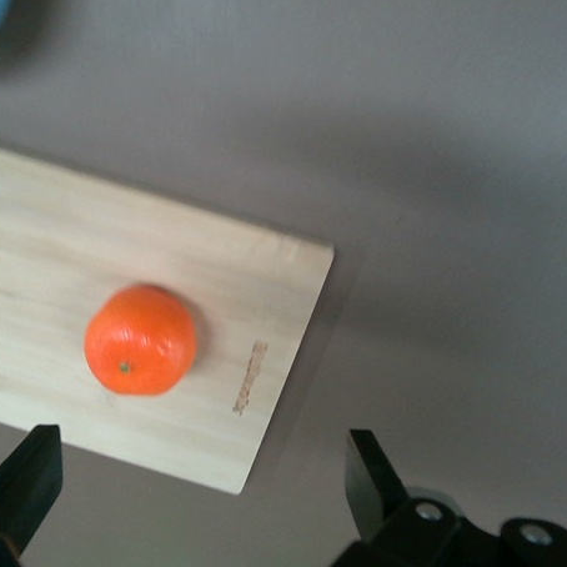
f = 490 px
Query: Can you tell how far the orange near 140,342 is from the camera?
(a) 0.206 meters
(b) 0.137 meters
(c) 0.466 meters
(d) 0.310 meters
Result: d
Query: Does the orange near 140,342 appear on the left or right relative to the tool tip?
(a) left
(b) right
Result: a
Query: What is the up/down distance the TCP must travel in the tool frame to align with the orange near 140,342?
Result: up: 0.005 meters
